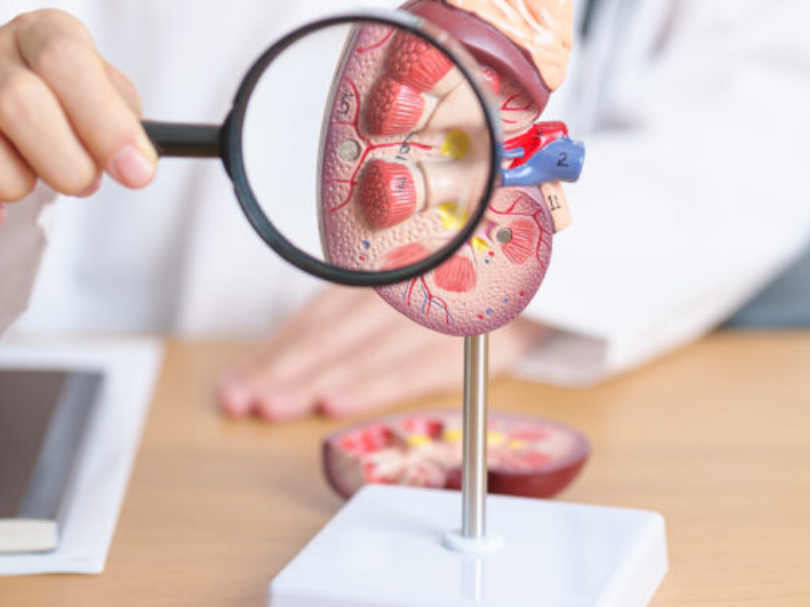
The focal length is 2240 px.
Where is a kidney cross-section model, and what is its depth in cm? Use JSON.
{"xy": [442, 130], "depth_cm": 79.0}
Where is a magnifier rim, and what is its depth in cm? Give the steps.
Pixel: (252, 199)
Edges: (277, 250), (447, 32)
Apparent size = sqrt((447 - 277)**2 + (250 - 32)**2) = 276 px
True size ~ 9.8 cm
Depth = focal length * true size / apparent size = 2240 * 9.8 / 276 = 79.5 cm
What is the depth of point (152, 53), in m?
1.292
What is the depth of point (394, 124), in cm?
80.1
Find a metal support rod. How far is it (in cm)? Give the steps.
Pixel: (474, 434)
Edges: (473, 538), (477, 335)
Apparent size = sqrt((477 - 473)**2 + (538 - 335)**2) = 203 px
True size ~ 7.8 cm
Depth = focal length * true size / apparent size = 2240 * 7.8 / 203 = 86.1 cm
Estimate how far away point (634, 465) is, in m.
1.037
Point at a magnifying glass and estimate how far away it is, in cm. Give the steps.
Pixel: (356, 146)
Edges: (151, 140), (500, 152)
Apparent size = sqrt((500 - 151)**2 + (152 - 140)**2) = 349 px
True size ~ 12.5 cm
Depth = focal length * true size / apparent size = 2240 * 12.5 / 349 = 80.2 cm
